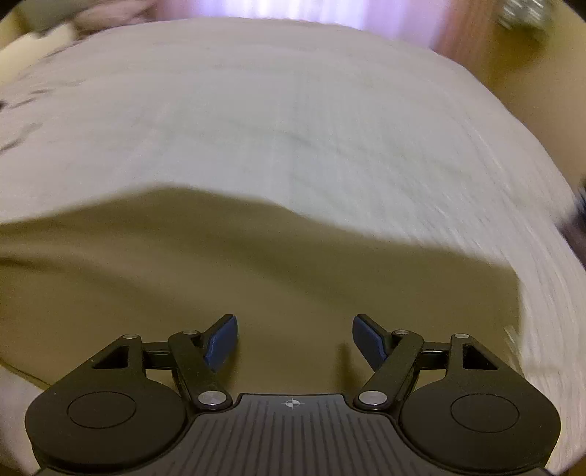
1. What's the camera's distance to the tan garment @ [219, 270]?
18.0 centimetres
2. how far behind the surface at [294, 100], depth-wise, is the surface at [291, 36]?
28.5 centimetres
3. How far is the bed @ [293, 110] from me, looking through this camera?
38.4 centimetres
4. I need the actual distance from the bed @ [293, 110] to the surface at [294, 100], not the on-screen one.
3.8 centimetres
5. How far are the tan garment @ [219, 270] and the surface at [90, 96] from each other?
55.0 centimetres
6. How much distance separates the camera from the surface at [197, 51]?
54.5 centimetres
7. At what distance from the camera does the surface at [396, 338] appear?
9.2 centimetres
